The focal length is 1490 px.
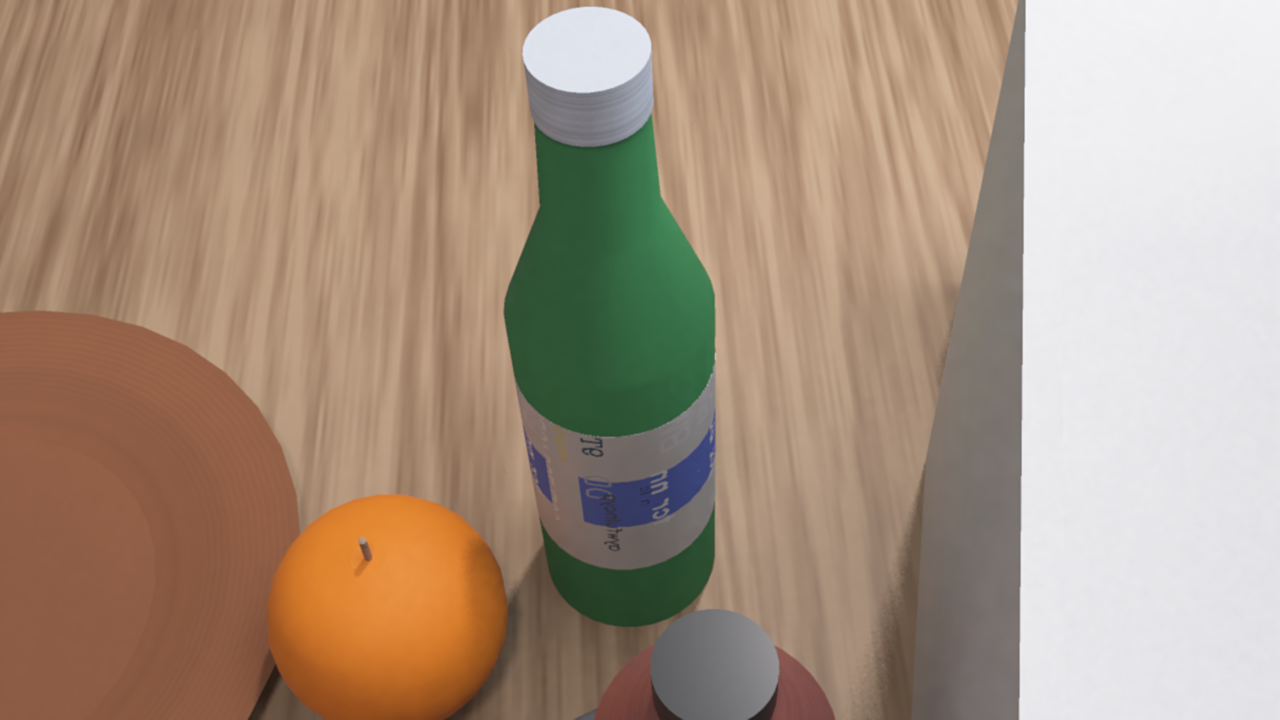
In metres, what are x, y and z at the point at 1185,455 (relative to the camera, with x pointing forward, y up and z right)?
(0.281, -0.018, 0.103)

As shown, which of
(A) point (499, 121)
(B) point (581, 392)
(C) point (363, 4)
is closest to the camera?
(B) point (581, 392)

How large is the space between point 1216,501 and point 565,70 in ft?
0.55

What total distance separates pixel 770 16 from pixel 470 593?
360 millimetres

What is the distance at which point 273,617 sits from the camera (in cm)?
45.8

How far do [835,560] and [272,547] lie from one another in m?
0.20

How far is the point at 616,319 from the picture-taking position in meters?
0.39

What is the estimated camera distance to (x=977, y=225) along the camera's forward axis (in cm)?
43.2

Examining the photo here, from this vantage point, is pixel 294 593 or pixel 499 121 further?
pixel 499 121

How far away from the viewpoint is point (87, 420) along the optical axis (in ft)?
1.85

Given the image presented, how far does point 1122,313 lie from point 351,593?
0.25m

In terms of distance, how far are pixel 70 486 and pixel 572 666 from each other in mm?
203

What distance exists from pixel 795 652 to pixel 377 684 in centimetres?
14.4

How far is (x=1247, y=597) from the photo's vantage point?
26.2 centimetres

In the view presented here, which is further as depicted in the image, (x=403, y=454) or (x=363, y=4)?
(x=363, y=4)

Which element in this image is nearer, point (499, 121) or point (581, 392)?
point (581, 392)

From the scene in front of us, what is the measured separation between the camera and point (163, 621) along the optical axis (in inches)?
20.18

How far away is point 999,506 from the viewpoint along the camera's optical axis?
0.31 meters

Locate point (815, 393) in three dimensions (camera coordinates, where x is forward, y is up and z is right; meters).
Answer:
(0.568, -0.013, 0.067)

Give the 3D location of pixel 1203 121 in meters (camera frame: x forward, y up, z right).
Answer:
(0.335, 0.054, 0.127)

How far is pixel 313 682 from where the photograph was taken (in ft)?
1.47

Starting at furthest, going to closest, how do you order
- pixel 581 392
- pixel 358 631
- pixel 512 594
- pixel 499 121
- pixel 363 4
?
pixel 363 4
pixel 499 121
pixel 512 594
pixel 358 631
pixel 581 392

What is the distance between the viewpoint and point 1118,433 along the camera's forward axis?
0.28 m
